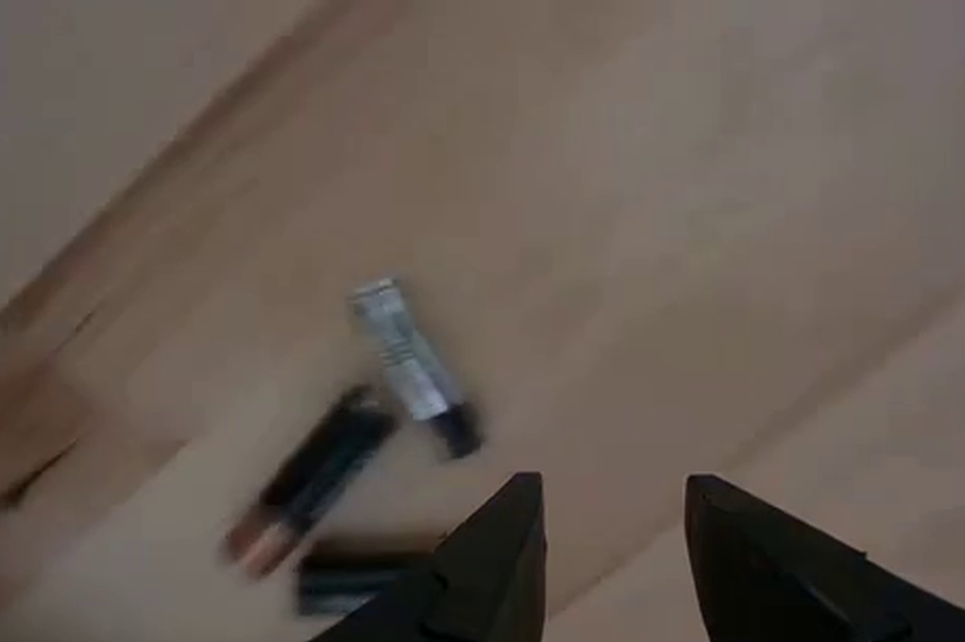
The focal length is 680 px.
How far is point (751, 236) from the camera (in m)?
0.152
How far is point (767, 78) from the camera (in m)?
0.142
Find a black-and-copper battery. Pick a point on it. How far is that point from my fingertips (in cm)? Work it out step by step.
Where the fingertips would meet: at (615, 504), depth ~ 11.0 cm
Black-and-copper battery: at (302, 493), depth ~ 15.5 cm
Ahead = object depth - fingertip depth = 15.5 - 11.0 = 4.5 cm
Right of the fingertips ~ -6.7 cm
Down from the fingertips ~ 0.6 cm
Straight-line distance = sqrt(ahead**2 + right**2 + down**2) = sqrt(4.5**2 + (-6.7)**2 + 0.6**2) = 8.1 cm
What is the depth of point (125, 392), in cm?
15.1
